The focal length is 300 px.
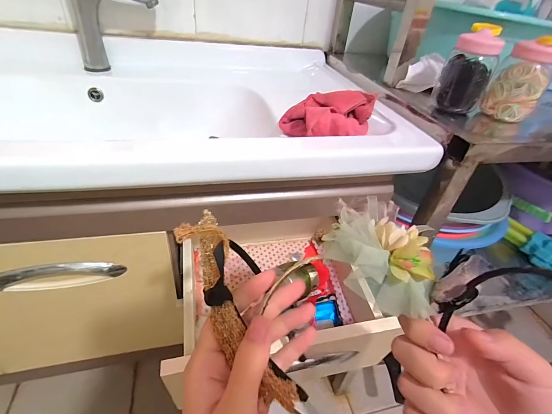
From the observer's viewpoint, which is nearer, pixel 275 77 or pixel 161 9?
pixel 161 9

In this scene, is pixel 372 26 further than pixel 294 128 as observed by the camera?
Yes

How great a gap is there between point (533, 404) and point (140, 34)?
793 mm

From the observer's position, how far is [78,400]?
2.541 feet

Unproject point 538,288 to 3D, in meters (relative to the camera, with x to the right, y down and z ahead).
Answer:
(0.693, 0.214, 0.780)

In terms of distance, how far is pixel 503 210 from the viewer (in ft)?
2.130

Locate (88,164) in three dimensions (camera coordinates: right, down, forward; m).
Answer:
(-0.362, -0.083, 0.573)

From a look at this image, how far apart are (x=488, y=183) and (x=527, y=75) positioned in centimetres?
39.3

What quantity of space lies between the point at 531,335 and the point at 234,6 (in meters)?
1.411

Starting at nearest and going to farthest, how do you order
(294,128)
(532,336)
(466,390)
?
(466,390) → (294,128) → (532,336)

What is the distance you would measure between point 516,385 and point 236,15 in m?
0.740

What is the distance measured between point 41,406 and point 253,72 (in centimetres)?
100.2

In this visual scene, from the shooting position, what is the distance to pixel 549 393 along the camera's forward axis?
17.8cm

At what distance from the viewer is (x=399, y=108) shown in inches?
18.81

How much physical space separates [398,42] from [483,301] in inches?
23.28

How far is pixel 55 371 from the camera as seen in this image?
1.790ft

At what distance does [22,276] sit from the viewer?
1.246ft

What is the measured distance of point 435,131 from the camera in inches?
16.34

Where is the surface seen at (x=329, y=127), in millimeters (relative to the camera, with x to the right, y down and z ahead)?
(70, -103, 385)

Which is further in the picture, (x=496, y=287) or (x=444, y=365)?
(x=496, y=287)

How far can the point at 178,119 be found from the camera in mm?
645

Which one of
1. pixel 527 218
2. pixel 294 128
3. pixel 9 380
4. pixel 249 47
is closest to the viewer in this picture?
pixel 294 128

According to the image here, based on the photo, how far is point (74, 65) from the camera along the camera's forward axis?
1.901ft
